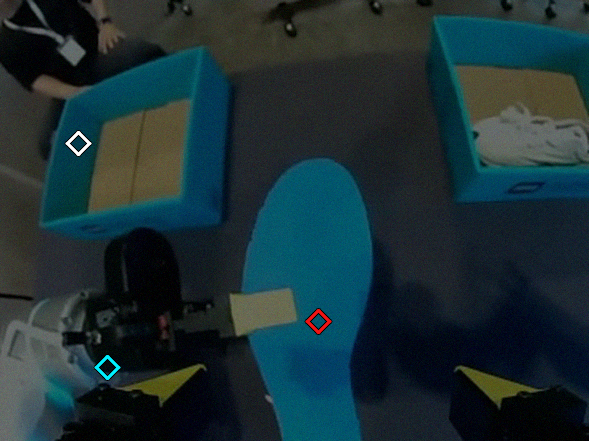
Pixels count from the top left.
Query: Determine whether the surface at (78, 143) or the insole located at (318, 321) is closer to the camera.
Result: insole located at (318, 321)
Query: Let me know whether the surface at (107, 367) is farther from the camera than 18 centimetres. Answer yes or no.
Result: yes
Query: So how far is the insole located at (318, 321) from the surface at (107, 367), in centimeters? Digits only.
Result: 18
